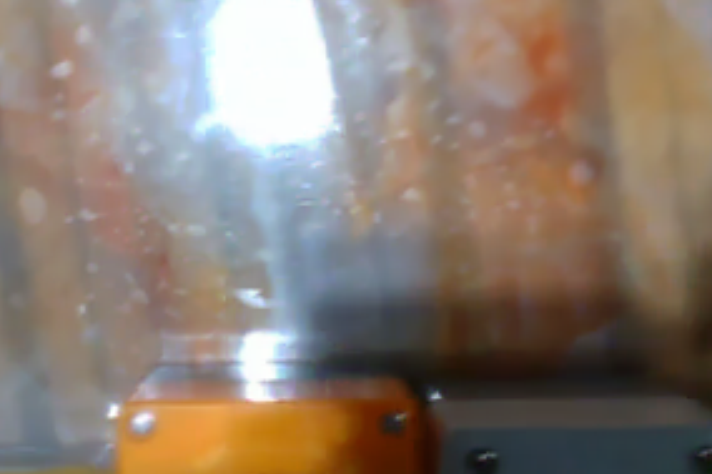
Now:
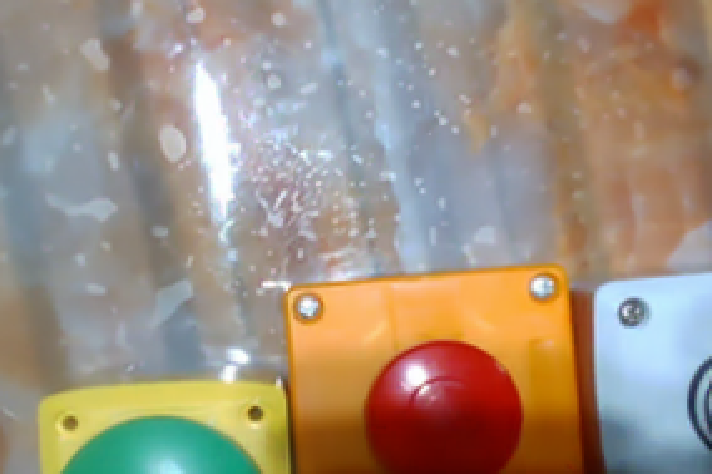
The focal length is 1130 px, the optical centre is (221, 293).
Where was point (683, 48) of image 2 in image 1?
[585, 140]
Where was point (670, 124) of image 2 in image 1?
[567, 219]
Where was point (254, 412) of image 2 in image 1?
out of view
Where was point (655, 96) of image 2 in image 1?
[553, 188]
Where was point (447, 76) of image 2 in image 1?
[330, 152]
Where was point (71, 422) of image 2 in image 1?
out of view
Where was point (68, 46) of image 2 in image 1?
out of view
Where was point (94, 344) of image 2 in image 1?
out of view
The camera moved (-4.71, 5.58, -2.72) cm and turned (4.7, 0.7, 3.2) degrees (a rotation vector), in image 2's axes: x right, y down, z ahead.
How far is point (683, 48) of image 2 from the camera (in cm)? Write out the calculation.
Match in image 1: (585, 140)
Lens distortion: small
With the camera's turn undone = (585, 140) rotated by (-4.7, -0.7, -3.2) degrees = (560, 215)
Parallax in y = 215 - 48 = 167 px
Pixels from centre = 215 - 293 = -78 px
Depth = (focal length * move down - pixels from centre * move ahead) / parallax = (1130 * 5.58 - (-78) * (-2.72)) / 167 = (6305.4 - 212.16) / 167 = 6093.24 / 167 = 36.5 cm
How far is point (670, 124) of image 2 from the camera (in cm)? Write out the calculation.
Match in image 1: (567, 219)
Lens distortion: small
With the camera's turn undone = (567, 219) rotated by (-4.7, -0.7, -3.2) degrees = (549, 293)
Parallax in y = 293 - 124 = 169 px
Pixels from centre = 293 - 293 = 0 px
Depth = (focal length * move down - pixels from centre * move ahead) / parallax = (1130 * 5.58 - 0 * (-2.72)) / 169 = (6305.4 - 0) / 169 = 6305.4 / 169 = 37.3 cm
